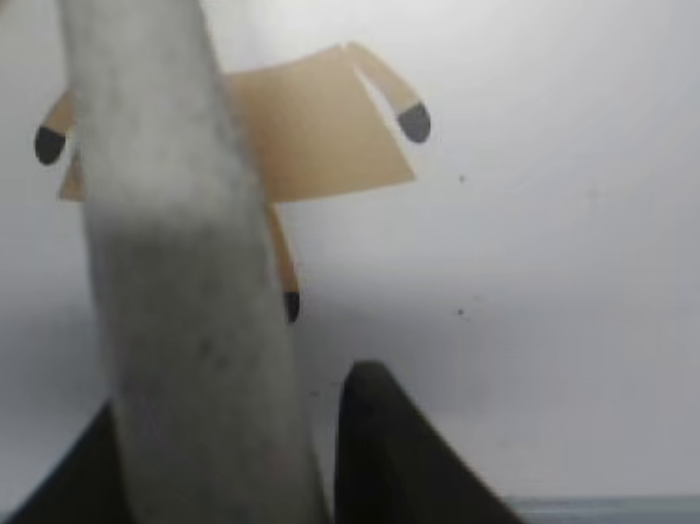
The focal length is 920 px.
offset to the handle at pixel (165, 218), gripper frame - Left: 0.9 cm; up: 4.2 cm; back: 2.1 cm
